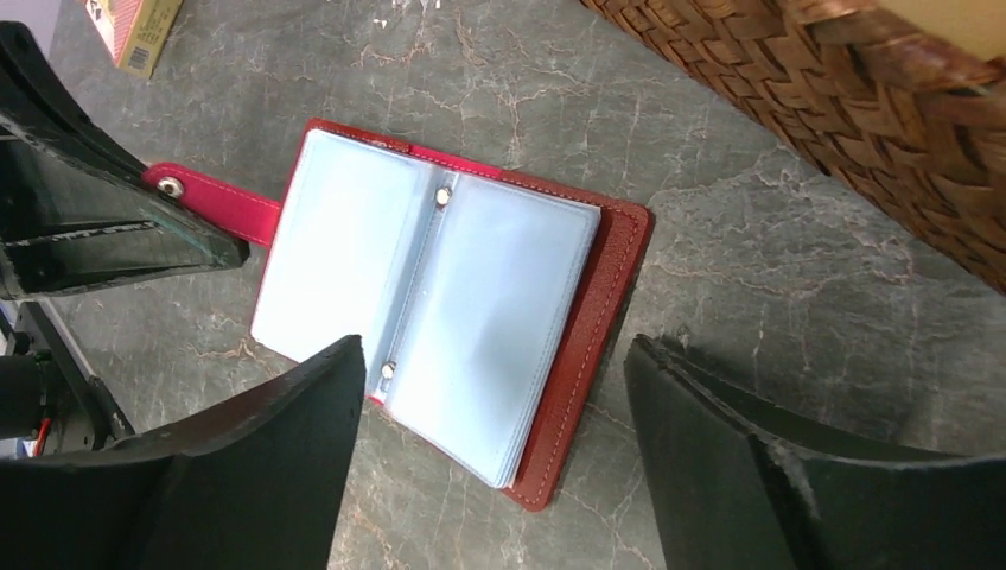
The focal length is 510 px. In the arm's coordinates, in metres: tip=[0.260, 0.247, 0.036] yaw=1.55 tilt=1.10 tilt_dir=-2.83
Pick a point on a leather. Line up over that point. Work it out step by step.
Leather: at (619, 242)
Where the gripper would land: (530, 344)
Error right in the picture ≈ 0.029 m
Error up in the picture ≈ 0.032 m
Picture right, in the arm's axes = (cos(yaw), sin(yaw)) = (cos(1.55), sin(1.55)) = (0.021, 1.000)
Picture up, in the arm's axes = (-sin(yaw), cos(yaw)) = (-1.000, 0.021)
Move = error right * picture right + error up * picture up = 0.029 * (0.021, 1.000) + 0.032 * (-1.000, 0.021) = (-0.031, 0.030) m
Target = tip + move = (0.260, 0.247) + (-0.031, 0.030) = (0.229, 0.277) m
Length of the move = sqrt((-0.031)^2 + 0.030^2) = 0.043 m
Lined up already (within 0.02 m)? 0.043 >= 0.02, so no
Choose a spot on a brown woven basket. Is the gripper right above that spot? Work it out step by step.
Brown woven basket: at (878, 100)
Where the gripper would land: (530, 344)
Error right in the picture ≈ 0.090 m
Error up in the picture ≈ 0.036 m
Picture right, in the arm's axes = (cos(yaw), sin(yaw)) = (cos(1.55), sin(1.55)) = (0.021, 1.000)
Picture up, in the arm's axes = (-sin(yaw), cos(yaw)) = (-1.000, 0.021)
Move = error right * picture right + error up * picture up = 0.090 * (0.021, 1.000) + 0.036 * (-1.000, 0.021) = (-0.034, 0.091) m
Target = tip + move = (0.260, 0.247) + (-0.034, 0.091) = (0.226, 0.338) m
Length of the move = sqrt((-0.034)^2 + 0.091^2) = 0.097 m
Lined up (within 0.02 m)? 0.097 >= 0.02, so no
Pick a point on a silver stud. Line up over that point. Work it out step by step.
Silver stud: at (169, 184)
Where the gripper would land: (530, 344)
Error right in the picture ≈ -0.149 m
Error up in the picture ≈ 0.068 m
Picture right, in the arm's axes = (cos(yaw), sin(yaw)) = (cos(1.55), sin(1.55)) = (0.021, 1.000)
Picture up, in the arm's axes = (-sin(yaw), cos(yaw)) = (-1.000, 0.021)
Move = error right * picture right + error up * picture up = -0.149 * (0.021, 1.000) + 0.068 * (-1.000, 0.021) = (-0.071, -0.148) m
Target = tip + move = (0.260, 0.247) + (-0.071, -0.148) = (0.189, 0.099) m
Length of the move = sqrt((-0.071)^2 + (-0.148)^2) = 0.164 m
Lined up already (within 0.02 m)? 0.164 >= 0.02, so no
